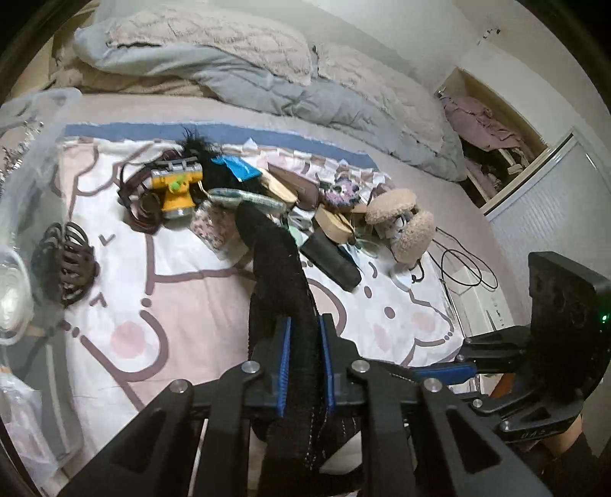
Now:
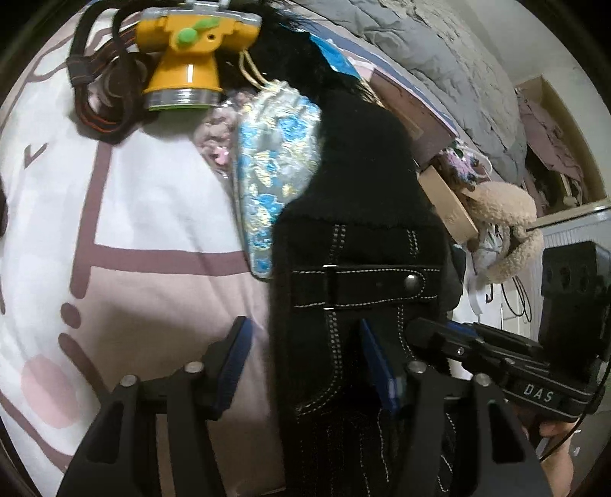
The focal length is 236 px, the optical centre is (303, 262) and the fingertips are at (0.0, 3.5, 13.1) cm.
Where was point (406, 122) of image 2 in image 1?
[295, 186]
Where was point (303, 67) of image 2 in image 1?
[226, 180]
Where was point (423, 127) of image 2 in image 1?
[301, 186]
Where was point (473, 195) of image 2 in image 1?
[359, 210]
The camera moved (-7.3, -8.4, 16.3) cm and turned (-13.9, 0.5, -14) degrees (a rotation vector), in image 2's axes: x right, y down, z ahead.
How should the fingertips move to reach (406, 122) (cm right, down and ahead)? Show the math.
In image 1: (295, 186)
Lens distortion: too large to triangulate
Depth by eye ~ 17.7 cm
Right of the camera ~ 9.8 cm
Down from the camera ~ -13.2 cm
From the fingertips = (right, down, depth) - fingertips = (9.8, -13.2, 17.7) - (0.0, 3.5, 13.1) = (9.8, -16.7, 4.6) cm
Would the fingertips close on that exact spot? no
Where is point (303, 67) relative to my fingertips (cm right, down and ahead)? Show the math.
In image 1: (226, 180)
Lens distortion: too large to triangulate
Depth by eye ~ 11.9 cm
Right of the camera ~ 0.0 cm
Down from the camera ~ -13.3 cm
From the fingertips = (right, down, depth) - fingertips = (0.0, -13.3, 11.9) - (0.0, 3.5, 13.1) = (0.0, -16.8, -1.2) cm
Would the fingertips close on that exact spot? no
